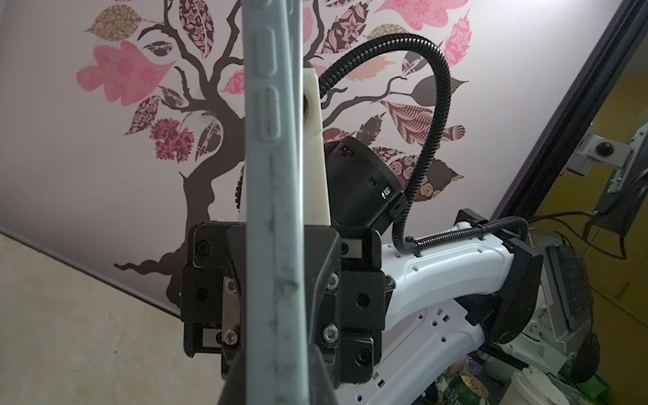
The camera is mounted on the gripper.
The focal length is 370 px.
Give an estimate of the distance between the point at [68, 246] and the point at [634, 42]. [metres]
1.091
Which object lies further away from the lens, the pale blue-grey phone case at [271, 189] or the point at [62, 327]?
point at [62, 327]
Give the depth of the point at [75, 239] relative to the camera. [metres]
0.704
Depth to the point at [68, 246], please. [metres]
0.706
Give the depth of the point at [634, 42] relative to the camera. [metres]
0.673
